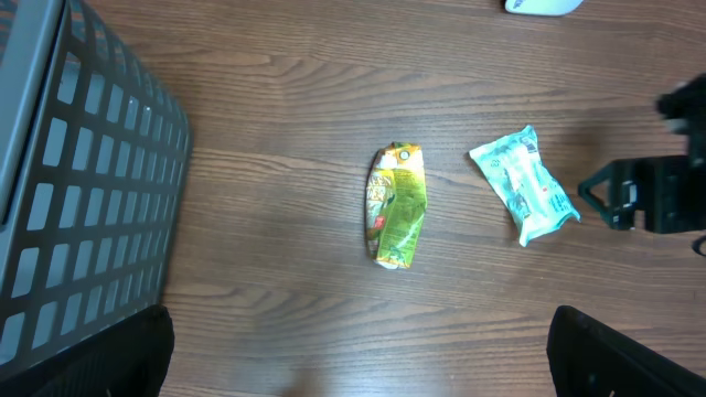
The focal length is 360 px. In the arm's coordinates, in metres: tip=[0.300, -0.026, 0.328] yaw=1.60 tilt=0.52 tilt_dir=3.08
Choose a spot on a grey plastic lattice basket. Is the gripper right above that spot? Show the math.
Grey plastic lattice basket: at (96, 136)
Where the gripper would land: (337, 245)
Gap right in the picture ≈ -0.160 m
Gap up in the picture ≈ 0.082 m
Picture right, in the arm's axes = (cos(yaw), sin(yaw)) = (cos(1.60), sin(1.60)) = (-0.029, 1.000)
Picture up, in the arm's axes = (-sin(yaw), cos(yaw)) = (-1.000, -0.029)
Move = gap right × picture right + gap up × picture up = -0.160 × (-0.029, 1.000) + 0.082 × (-1.000, -0.029) = (-0.077, -0.162) m
Target = tip + move = (0.300, -0.026) + (-0.077, -0.162) = (0.223, -0.188) m
Distance to move = √((-0.077)² + (-0.162)²) = 0.179 m
Lined up (within 0.02 m)? 0.179 ≥ 0.02, so no
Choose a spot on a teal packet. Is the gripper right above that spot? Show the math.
Teal packet: at (527, 189)
Where the gripper would land: (337, 245)
Gap right in the picture ≈ 0.224 m
Gap up in the picture ≈ 0.068 m
Picture right, in the arm's axes = (cos(yaw), sin(yaw)) = (cos(1.60), sin(1.60)) = (-0.029, 1.000)
Picture up, in the arm's axes = (-sin(yaw), cos(yaw)) = (-1.000, -0.029)
Move = gap right × picture right + gap up × picture up = 0.224 × (-0.029, 1.000) + 0.068 × (-1.000, -0.029) = (-0.074, 0.222) m
Target = tip + move = (0.300, -0.026) + (-0.074, 0.222) = (0.226, 0.196) m
Distance to move = √((-0.074)² + 0.222²) = 0.234 m
Lined up (within 0.02 m)? 0.234 ≥ 0.02, so no
